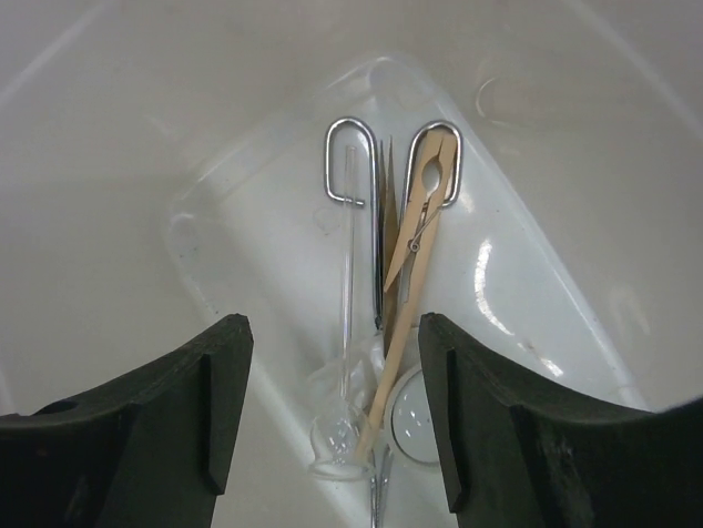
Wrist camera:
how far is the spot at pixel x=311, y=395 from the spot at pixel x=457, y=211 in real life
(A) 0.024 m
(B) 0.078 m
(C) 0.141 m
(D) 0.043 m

C

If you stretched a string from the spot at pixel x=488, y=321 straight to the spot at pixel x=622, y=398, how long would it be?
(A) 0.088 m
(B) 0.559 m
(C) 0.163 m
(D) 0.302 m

A

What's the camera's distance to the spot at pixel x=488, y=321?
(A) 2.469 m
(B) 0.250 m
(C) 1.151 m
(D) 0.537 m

B

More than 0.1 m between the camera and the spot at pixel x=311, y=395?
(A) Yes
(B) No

A

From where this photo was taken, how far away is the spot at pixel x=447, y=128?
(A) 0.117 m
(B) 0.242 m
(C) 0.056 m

B

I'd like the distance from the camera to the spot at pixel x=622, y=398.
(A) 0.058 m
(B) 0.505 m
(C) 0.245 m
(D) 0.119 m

C

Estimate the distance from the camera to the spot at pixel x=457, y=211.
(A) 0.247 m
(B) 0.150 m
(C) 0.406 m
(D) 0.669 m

A

